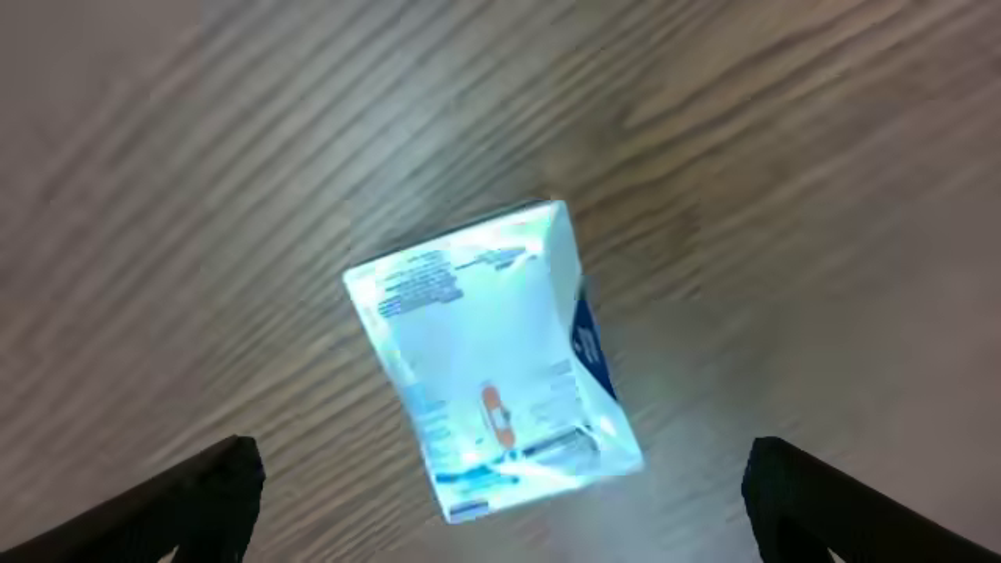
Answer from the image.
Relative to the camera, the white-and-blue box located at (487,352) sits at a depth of 18 centimeters.
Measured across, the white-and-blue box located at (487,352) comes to 7 centimeters.
